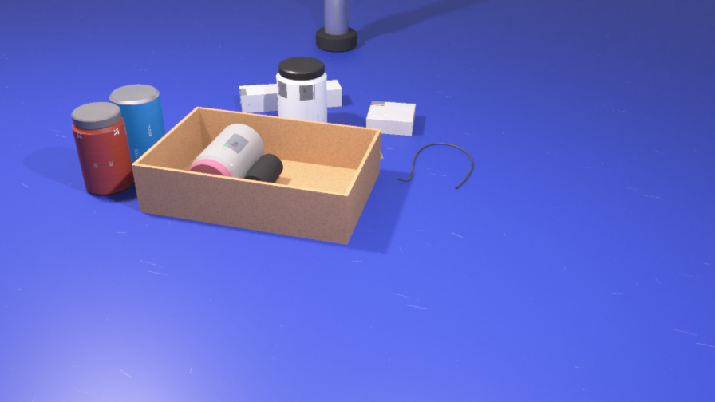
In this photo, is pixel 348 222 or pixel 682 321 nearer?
pixel 682 321

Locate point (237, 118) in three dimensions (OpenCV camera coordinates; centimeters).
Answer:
(-18.9, -13.0, 105.4)

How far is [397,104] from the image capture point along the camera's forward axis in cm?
120.9

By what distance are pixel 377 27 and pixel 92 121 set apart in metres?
0.93

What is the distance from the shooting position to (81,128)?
91.8 centimetres

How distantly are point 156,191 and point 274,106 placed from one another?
1.237ft

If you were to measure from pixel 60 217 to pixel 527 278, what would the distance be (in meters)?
0.63

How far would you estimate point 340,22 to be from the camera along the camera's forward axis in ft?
4.93

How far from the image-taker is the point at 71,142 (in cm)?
111.8

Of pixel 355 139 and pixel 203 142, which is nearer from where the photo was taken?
pixel 355 139

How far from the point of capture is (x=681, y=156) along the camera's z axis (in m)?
1.11

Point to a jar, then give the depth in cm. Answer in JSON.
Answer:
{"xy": [231, 152], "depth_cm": 94.7}

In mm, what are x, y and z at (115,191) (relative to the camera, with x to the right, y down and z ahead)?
(-350, -14, 970)

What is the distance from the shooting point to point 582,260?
2.829 ft

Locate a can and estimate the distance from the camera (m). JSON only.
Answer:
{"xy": [140, 116], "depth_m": 1.007}

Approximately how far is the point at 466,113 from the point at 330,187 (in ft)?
1.23

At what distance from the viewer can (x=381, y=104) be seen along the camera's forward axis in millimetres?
1208

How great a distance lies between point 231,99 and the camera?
128.3cm
